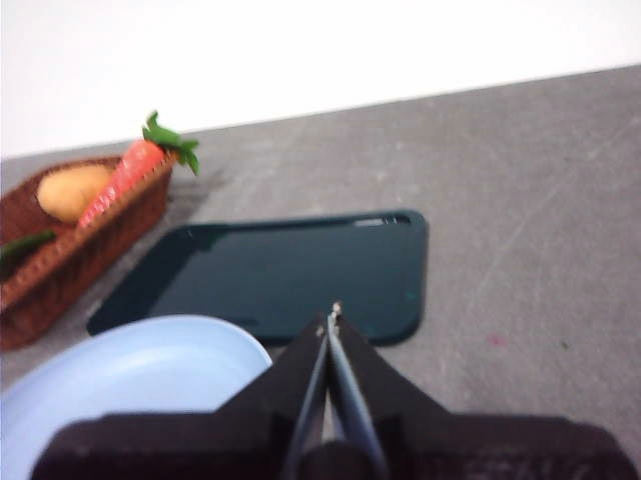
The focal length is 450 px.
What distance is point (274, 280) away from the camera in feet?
1.221

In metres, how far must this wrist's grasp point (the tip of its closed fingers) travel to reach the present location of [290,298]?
0.218

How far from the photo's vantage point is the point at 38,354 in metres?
0.358

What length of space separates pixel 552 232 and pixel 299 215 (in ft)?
0.761

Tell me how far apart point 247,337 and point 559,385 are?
180mm

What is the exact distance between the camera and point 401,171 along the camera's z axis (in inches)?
19.74

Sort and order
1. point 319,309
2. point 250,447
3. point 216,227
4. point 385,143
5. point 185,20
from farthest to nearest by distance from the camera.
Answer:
point 185,20, point 385,143, point 216,227, point 319,309, point 250,447

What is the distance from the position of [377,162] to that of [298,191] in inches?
3.99

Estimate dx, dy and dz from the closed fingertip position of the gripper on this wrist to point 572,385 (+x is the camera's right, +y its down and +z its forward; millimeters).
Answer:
(130, 52, 107)

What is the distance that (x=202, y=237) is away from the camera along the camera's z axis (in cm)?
46.4

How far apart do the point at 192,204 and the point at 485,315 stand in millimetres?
375

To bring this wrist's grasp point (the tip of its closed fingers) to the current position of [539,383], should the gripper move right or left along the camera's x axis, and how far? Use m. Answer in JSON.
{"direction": "right", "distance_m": 0.114}

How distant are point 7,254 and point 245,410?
48.1 cm

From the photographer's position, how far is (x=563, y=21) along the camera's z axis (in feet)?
2.033

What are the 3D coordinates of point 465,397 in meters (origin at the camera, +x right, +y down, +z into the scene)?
(0.075, 0.087, 0.249)

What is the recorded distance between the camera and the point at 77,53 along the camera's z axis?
76.6cm

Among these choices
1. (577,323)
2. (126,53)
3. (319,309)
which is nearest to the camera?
(577,323)

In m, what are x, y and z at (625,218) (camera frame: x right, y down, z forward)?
(0.229, -0.016, 0.350)

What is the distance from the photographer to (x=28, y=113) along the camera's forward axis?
0.845 metres

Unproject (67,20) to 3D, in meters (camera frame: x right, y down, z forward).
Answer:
(-0.426, -0.357, 0.738)

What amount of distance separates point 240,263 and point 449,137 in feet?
1.007

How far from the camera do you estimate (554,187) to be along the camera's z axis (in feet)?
1.337

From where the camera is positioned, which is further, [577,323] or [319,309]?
[319,309]

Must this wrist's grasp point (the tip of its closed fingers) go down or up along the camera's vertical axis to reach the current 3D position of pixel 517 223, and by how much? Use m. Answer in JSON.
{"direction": "up", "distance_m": 0.038}

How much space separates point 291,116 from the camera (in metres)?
0.762

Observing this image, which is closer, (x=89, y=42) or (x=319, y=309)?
(x=319, y=309)

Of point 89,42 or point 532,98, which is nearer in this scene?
point 532,98
